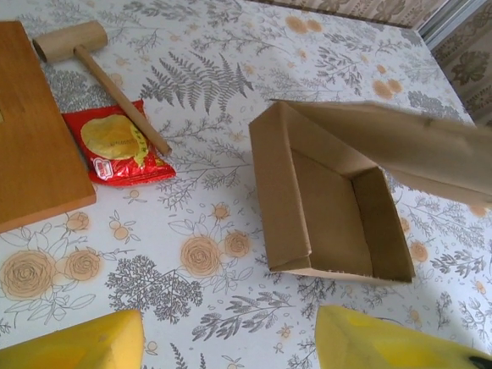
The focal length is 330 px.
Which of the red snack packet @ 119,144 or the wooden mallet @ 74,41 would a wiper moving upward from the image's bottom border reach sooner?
The red snack packet.
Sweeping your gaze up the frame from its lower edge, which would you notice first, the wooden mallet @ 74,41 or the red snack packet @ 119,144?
The red snack packet.
